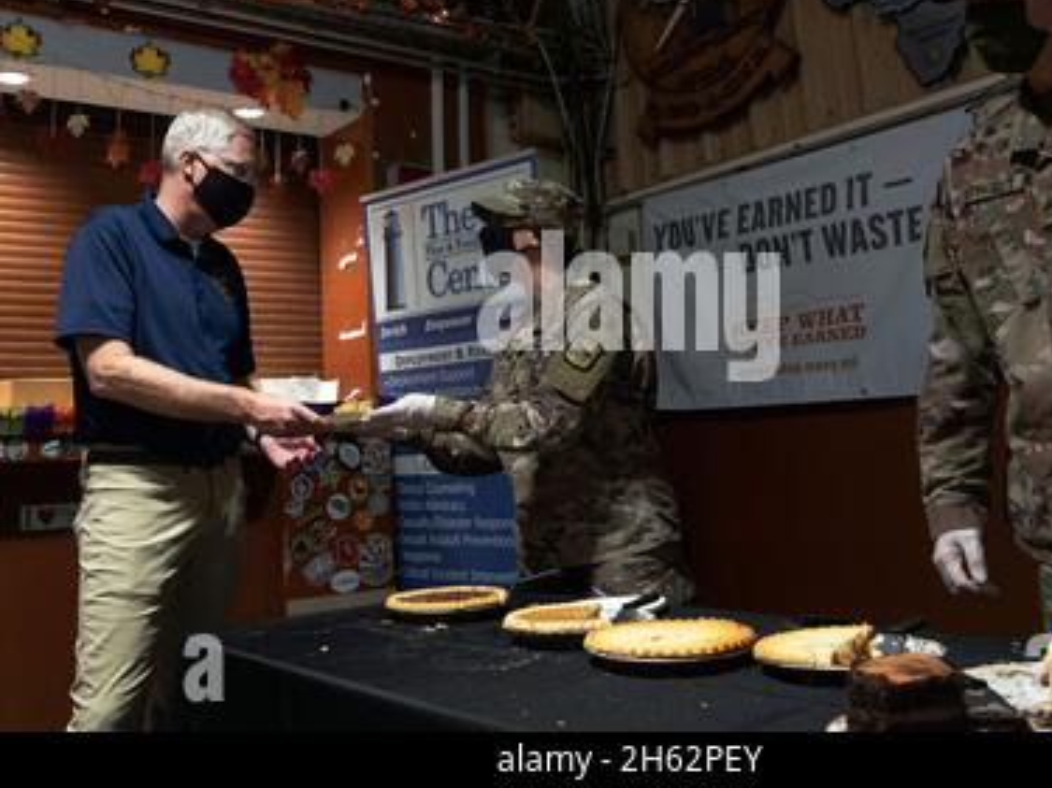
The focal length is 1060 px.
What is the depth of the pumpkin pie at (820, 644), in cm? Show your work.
Edge pixels: (751, 651), (870, 646)
True size ≈ 15.4 cm
Size in the image = √((870 - 751)² + (651 - 646)²) = 119 px
Depth = focal length · true size / size in the image = 1060 · 15.4 / 119 = 137.2 cm
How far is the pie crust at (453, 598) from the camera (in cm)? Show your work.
Edge pixels: (384, 604), (510, 597)
True size ≈ 24.0 cm
Size in the image = √((510 - 384)² + (604 - 597)²) = 126 px
Depth = focal length · true size / size in the image = 1060 · 24.0 / 126 = 201.9 cm
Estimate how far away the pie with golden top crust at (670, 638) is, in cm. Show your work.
Edge pixels: (582, 644), (757, 635)
True size ≈ 24.5 cm
Size in the image = √((757 - 582)² + (644 - 635)²) = 175 px
Depth = focal length · true size / size in the image = 1060 · 24.5 / 175 = 148.4 cm
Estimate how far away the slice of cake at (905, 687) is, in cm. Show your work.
Edge pixels: (846, 693), (964, 690)
True size ≈ 11.4 cm
Size in the image = √((964 - 846)² + (693 - 690)²) = 118 px
Depth = focal length · true size / size in the image = 1060 · 11.4 / 118 = 102.4 cm
